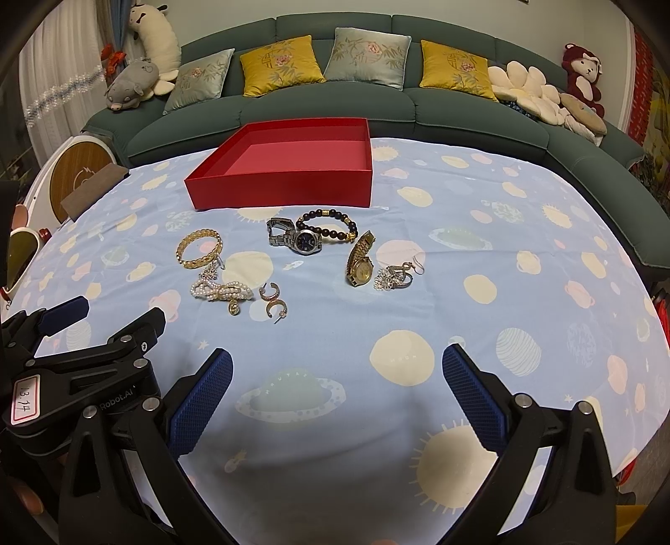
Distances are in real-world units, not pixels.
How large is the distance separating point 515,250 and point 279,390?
282mm

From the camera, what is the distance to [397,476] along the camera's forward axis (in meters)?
0.118

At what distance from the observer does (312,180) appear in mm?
274

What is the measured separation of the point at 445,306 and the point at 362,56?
134.5cm

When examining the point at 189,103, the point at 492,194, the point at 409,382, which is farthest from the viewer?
the point at 189,103

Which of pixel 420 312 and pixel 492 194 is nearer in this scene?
pixel 420 312

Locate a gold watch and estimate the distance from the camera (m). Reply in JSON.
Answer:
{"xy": [361, 260], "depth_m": 0.233}

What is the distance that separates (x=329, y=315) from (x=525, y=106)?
1.456 metres

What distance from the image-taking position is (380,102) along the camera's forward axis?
83.5 cm

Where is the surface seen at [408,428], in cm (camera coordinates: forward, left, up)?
(14.0, -4.7, -10.1)

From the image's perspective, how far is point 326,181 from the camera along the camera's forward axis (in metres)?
0.275

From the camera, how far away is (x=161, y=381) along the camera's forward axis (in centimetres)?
16.1

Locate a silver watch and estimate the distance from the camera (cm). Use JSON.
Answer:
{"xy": [296, 239], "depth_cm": 24.5}

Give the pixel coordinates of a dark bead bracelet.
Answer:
(330, 224)

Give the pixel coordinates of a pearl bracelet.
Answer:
(222,291)

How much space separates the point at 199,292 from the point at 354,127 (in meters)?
0.394

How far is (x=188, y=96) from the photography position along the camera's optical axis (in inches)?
40.39

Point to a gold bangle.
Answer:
(199, 248)

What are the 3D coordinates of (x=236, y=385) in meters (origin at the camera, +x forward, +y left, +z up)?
(0.164, 0.071, -0.082)

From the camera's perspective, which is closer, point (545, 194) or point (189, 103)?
point (545, 194)

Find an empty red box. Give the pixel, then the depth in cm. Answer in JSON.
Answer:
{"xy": [285, 188], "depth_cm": 28.5}

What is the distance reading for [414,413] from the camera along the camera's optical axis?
0.480 ft

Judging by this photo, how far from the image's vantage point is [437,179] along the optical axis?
34.6cm
